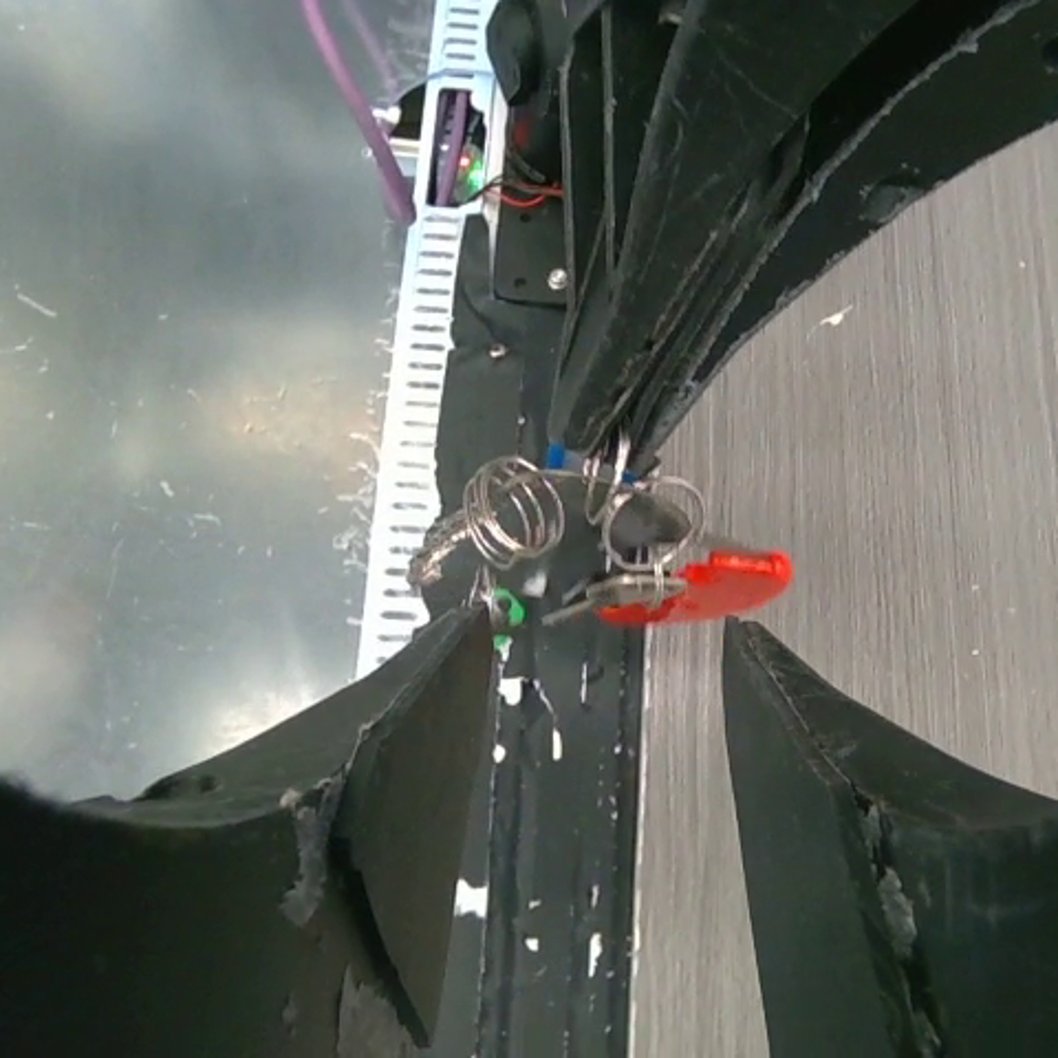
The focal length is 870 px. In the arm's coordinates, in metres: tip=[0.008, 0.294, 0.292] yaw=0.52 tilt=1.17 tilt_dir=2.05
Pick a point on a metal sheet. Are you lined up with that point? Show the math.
Metal sheet: pixel (157, 252)
Spot straight below the gripper: (557, 731)
Gap right in the picture ≈ -0.216 m
Gap up in the picture ≈ 0.240 m
Picture right, in the arm's axes = (cos(yaw), sin(yaw)) = (cos(0.52), sin(0.52)) = (0.868, 0.497)
Picture up, in the arm's axes = (-sin(yaw), cos(yaw)) = (-0.497, 0.868)
Move = gap right × picture right + gap up × picture up = -0.216 × (0.868, 0.497) + 0.240 × (-0.497, 0.868) = (-0.307, 0.101) m
Goal = tip + move = (0.008, 0.294) + (-0.307, 0.101) = (-0.299, 0.395) m
Distance to move = √((-0.307)² + 0.101²) = 0.323 m
Lined up (within 0.02 m)? 0.323 ≥ 0.02, so no
